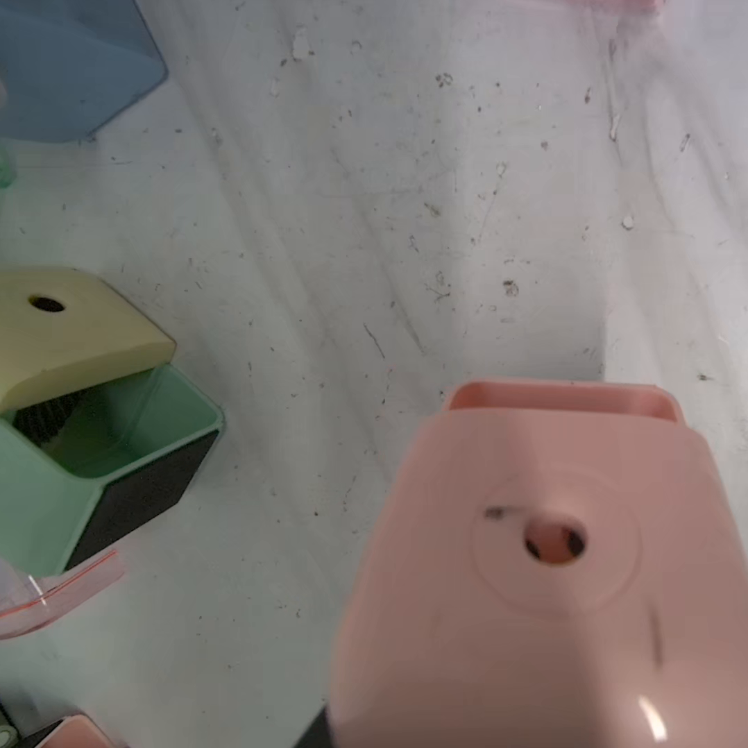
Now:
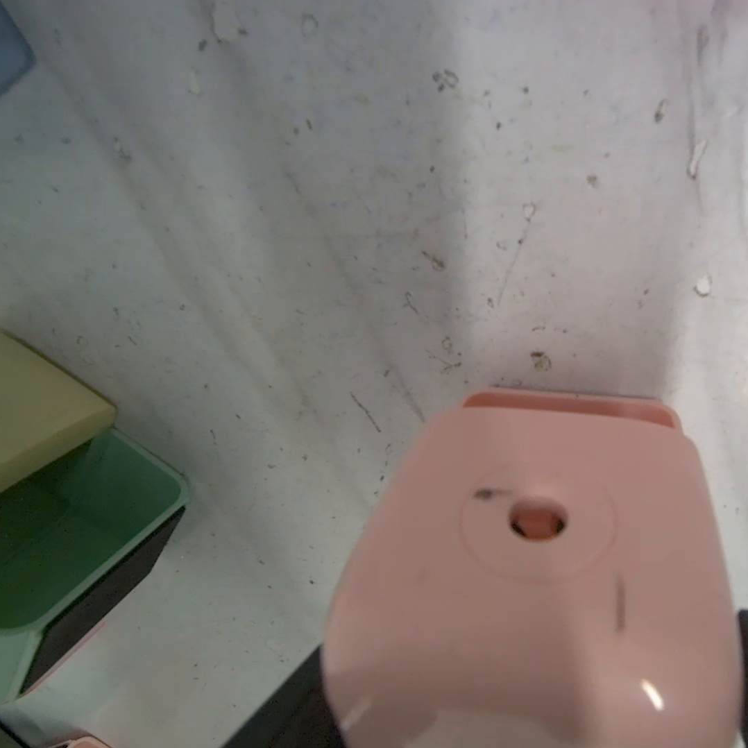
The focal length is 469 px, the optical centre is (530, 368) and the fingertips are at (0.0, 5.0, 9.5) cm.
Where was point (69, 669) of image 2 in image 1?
[80, 626]
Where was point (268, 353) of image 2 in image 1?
[303, 291]
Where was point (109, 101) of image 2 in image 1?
[213, 102]
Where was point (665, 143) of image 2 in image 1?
[592, 117]
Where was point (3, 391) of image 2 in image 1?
[98, 315]
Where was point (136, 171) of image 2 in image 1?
[224, 150]
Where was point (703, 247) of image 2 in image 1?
[625, 191]
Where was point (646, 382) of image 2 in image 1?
[592, 304]
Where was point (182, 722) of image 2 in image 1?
[178, 691]
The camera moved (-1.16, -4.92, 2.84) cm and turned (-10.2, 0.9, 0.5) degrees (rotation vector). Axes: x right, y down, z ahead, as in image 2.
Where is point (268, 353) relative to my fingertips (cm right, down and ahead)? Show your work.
Same point in image 1: (303, 291)
Lens distortion: small
With the camera's turn undone = (303, 291) rotated by (10.2, -0.9, -0.5) degrees = (282, 203)
Parallax in y = 203 − 353 = -150 px
Pixels from centre = 203 − 368 = -165 px
Depth = (focal length × move down − pixels from centre × move ahead) ÷ parallax = (469 × (-4.92) − (-165) × 2.84) ÷ (-150) = (-2307.48 − (-468.6)) ÷ (-150) = -1838.88 ÷ (-150) = 12.3 cm
Right of the camera = (x − centre x) × depth ÷ focal length = (268 − 530) × 12.3 ÷ 469 = -6.9 cm
Down from the camera = (y − centre y) × depth ÷ focal length = (353 − 368) × 12.3 ÷ 469 = -0.4 cm
From the fingertips = (right, down, depth) − fingertips = (-6.9, -0.4, 12.3) − (0.0, 5.0, 9.5) = (-6.9, -5.4, 2.8) cm
Would closing now pinch that exact spot? no
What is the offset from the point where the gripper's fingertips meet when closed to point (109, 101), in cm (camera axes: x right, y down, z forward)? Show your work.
Same point in image 1: (213, 102)
Lens distortion: small
With the camera's turn undone = (213, 102) rotated by (10.2, -0.9, -0.5) degrees = (156, -23)
Parallax in y = -23 − 101 = -124 px
Pixels from centre = -23 − 368 = -391 px
Depth = (focal length × move down − pixels from centre × move ahead) ÷ parallax = (469 × (-4.92) − (-391) × 2.84) ÷ (-124) = (-2307.48 − (-1110.44)) ÷ (-124) = -1197.04 ÷ (-124) = 9.7 cm
Right of the camera ≈ -8.7 cm
Down from the camera ≈ -5.2 cm
From the fingertips = (right, down, depth) − fingertips = (-8.7, -5.2, 9.7) − (0.0, 5.0, 9.5) = (-8.7, -10.2, 0.2) cm
Would closing now pinch that exact spot? no
